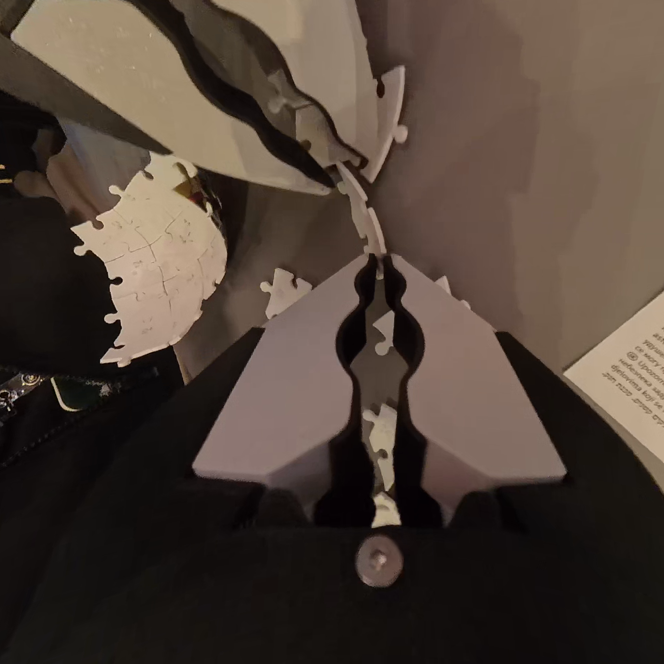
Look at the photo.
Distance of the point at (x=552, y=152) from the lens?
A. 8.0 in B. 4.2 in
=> B
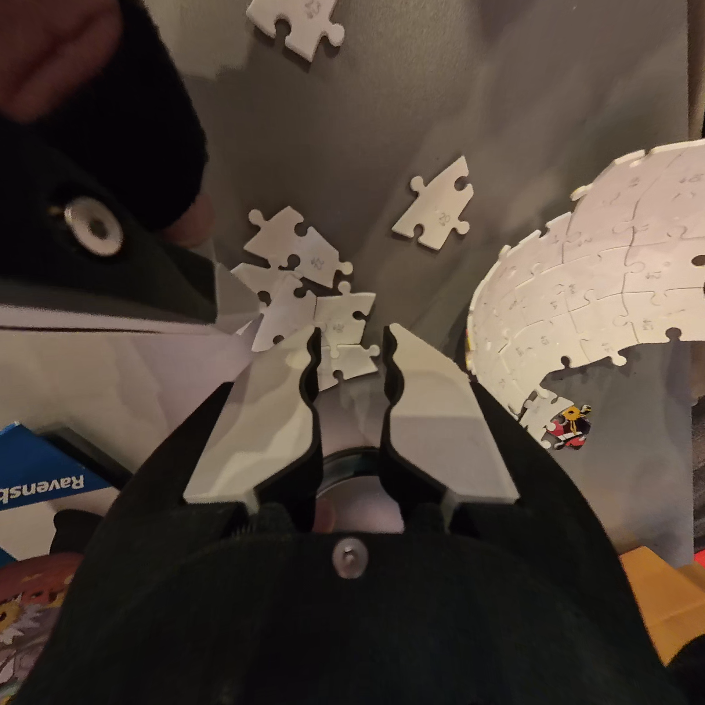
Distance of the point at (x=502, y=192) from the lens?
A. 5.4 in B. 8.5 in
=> A
